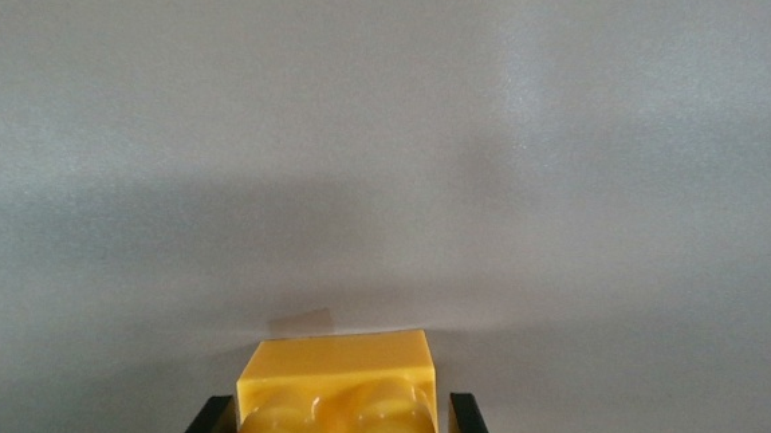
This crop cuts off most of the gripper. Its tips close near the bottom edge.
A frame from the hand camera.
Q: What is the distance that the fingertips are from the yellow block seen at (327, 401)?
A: about 0.9 centimetres
